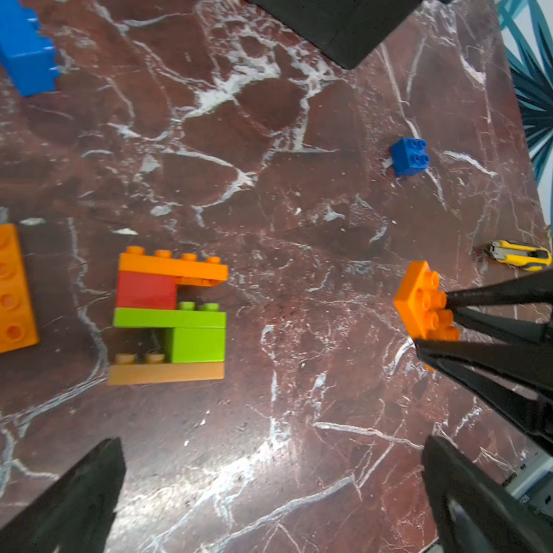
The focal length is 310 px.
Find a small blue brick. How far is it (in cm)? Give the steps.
Pixel: (409, 155)
Edge pixels: (391, 159), (426, 153)
Size in the image = sqrt((426 - 391)**2 + (159 - 153)**2) = 36 px
Real size ~ 3.8 cm
Depth = focal length * real size / size in the image = 310 * 3.8 / 36 = 32.7 cm
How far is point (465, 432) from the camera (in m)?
0.36
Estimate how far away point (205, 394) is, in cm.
21.0
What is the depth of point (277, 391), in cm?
23.7
